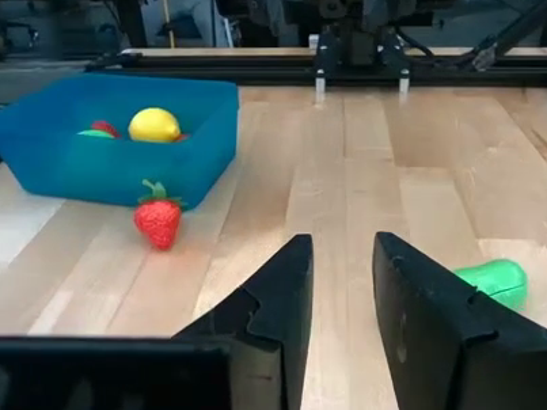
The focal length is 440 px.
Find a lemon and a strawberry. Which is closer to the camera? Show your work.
Lemon: pixel (155, 126), depth: about 40.1 cm
Strawberry: pixel (158, 212), depth: about 30.5 cm
Depths: 30.5 < 40.1
Closer to the camera: strawberry
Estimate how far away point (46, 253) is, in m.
0.311
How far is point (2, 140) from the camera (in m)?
0.343
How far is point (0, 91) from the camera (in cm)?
282.6
